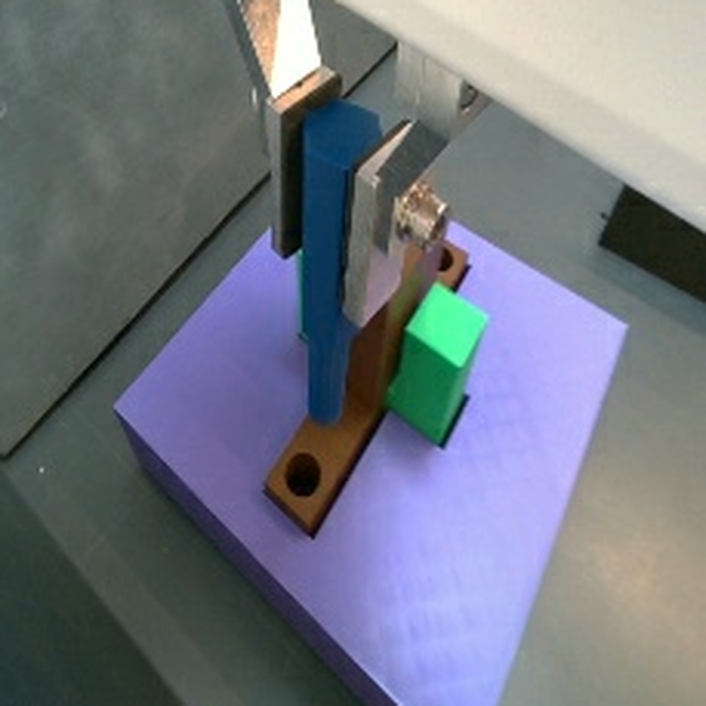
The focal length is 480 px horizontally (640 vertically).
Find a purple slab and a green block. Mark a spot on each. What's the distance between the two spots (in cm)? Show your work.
Purple slab: at (420, 587), depth ≈ 23.5 cm
Green block: at (442, 340), depth ≈ 23.4 cm
Difference across the image ≈ 9.1 cm
Depth difference = 23.5 - 23.4 = 0.1 cm
Total distance = √(difference across the image² + depth difference²) = √(9.1² + 0.1²) = 9.1 cm
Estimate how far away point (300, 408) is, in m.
0.283
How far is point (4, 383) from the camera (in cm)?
32.8
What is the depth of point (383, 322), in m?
0.221
